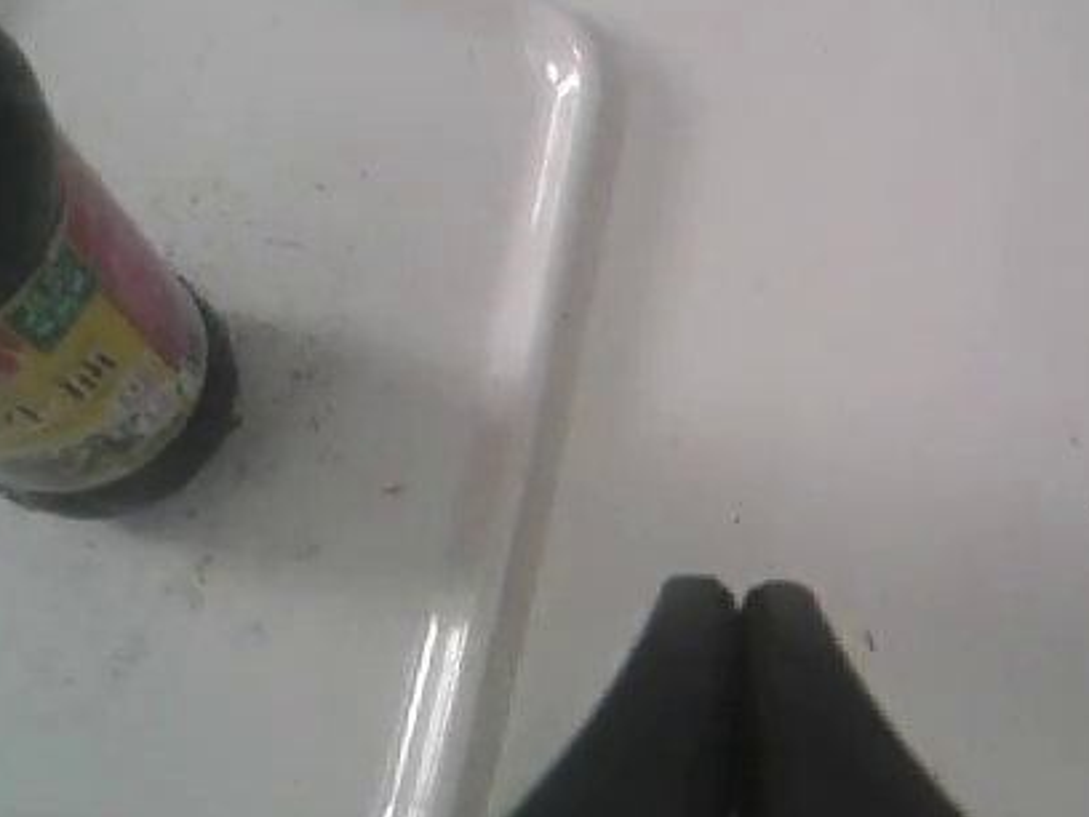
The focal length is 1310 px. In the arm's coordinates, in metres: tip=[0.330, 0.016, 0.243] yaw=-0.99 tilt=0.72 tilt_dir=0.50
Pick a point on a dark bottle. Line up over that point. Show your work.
Dark bottle: at (57, 356)
Where the gripper would land: (644, 782)
Gap right in the image ≈ -0.118 m
Gap up in the image ≈ 0.072 m
Image right, in the arm's axes = (cos(yaw), sin(yaw)) = (cos(-0.99), sin(-0.99)) = (0.549, -0.836)
Image up, in the arm's axes = (-sin(yaw), cos(yaw)) = (0.836, 0.549)
Move = gap right * image right + gap up * image up = -0.118 * (0.549, -0.836) + 0.072 * (0.836, 0.549) = (-0.005, 0.138) m
Goal = tip + move = (0.330, 0.016) + (-0.005, 0.138) = (0.325, 0.154) m
Length of the move = sqrt((-0.005)^2 + 0.138^2) = 0.138 m
Lined up to begin with (within 0.02 m)? 0.138 >= 0.02, so no
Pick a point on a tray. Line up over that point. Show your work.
Tray: at (193, 714)
Where the gripper would land: (644, 782)
Gap right in the image ≈ -0.114 m
Gap up in the image ≈ 0.015 m
Image right, in the arm's axes = (cos(yaw), sin(yaw)) = (cos(-0.99), sin(-0.99)) = (0.549, -0.836)
Image up, in the arm's axes = (-sin(yaw), cos(yaw)) = (0.836, 0.549)
Move = gap right * image right + gap up * image up = -0.114 * (0.549, -0.836) + 0.015 * (0.836, 0.549) = (-0.050, 0.104) m
Goal = tip + move = (0.330, 0.016) + (-0.050, 0.104) = (0.280, 0.120) m
Length of the move = sqrt((-0.050)^2 + 0.104^2) = 0.115 m
Lined up to begin with (within 0.02 m)? 0.115 >= 0.02, so no
